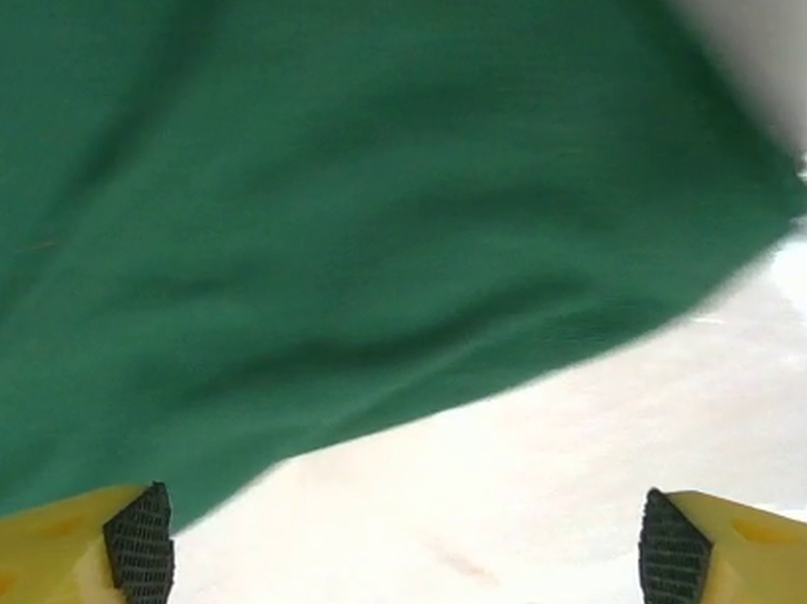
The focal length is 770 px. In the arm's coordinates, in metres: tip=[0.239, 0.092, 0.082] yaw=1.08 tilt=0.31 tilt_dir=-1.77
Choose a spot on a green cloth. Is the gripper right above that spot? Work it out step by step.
Green cloth: pixel (236, 124)
Spot straight below the gripper: (511, 247)
Gap right in the picture ≈ -0.056 m
Gap up in the picture ≈ 0.019 m
Picture right, in the arm's axes = (cos(yaw), sin(yaw)) = (cos(1.08), sin(1.08)) = (0.471, 0.882)
Picture up, in the arm's axes = (-sin(yaw), cos(yaw)) = (-0.882, 0.471)
Move = gap right × picture right + gap up × picture up = -0.056 × (0.471, 0.882) + 0.019 × (-0.882, 0.471) = (-0.043, -0.040) m
New position = tip + move = (0.239, 0.092) + (-0.043, -0.040) = (0.196, 0.052) m
Length of the move = √((-0.043)² + (-0.040)²) = 0.059 m
Lined up (within 0.02 m)? 0.059 ≥ 0.02, so no
